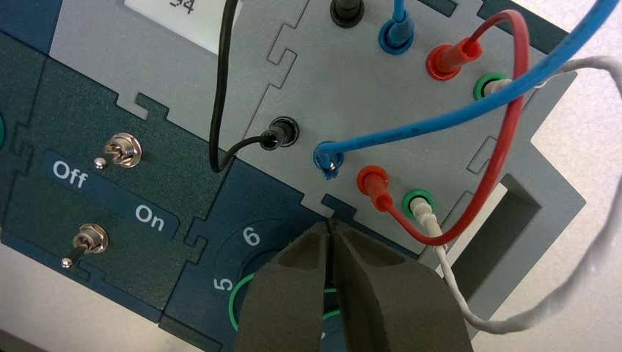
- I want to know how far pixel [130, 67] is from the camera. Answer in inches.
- Estimated at 5.5 in.
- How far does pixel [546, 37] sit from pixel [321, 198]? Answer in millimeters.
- I'd say 112 mm.
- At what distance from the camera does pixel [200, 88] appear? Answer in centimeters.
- Looks like 14.0 cm.
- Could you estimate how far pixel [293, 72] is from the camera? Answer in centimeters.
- Maybe 13.4 cm.
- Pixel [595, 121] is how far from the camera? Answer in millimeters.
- It's about 200 mm away.
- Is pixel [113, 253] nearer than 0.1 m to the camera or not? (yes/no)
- no
